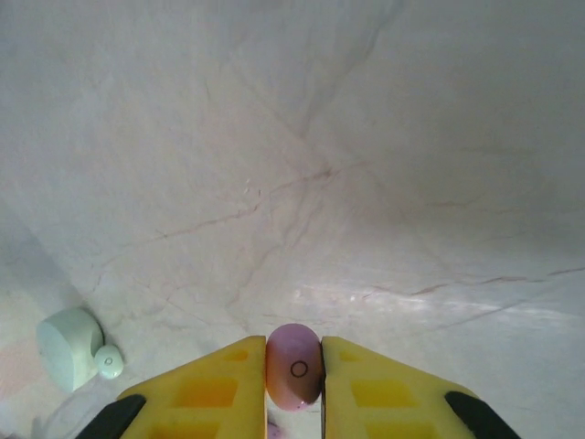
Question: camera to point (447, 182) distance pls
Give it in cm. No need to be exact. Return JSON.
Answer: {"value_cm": 11}

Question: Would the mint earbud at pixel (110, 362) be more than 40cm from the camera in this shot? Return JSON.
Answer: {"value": false}

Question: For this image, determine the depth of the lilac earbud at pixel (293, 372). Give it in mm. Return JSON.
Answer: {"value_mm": 82}

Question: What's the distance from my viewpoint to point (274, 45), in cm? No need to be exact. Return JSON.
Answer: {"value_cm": 13}

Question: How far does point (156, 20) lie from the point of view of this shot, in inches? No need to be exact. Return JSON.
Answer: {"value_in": 6}

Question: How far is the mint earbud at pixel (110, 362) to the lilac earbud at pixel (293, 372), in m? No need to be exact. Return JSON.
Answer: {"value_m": 0.20}

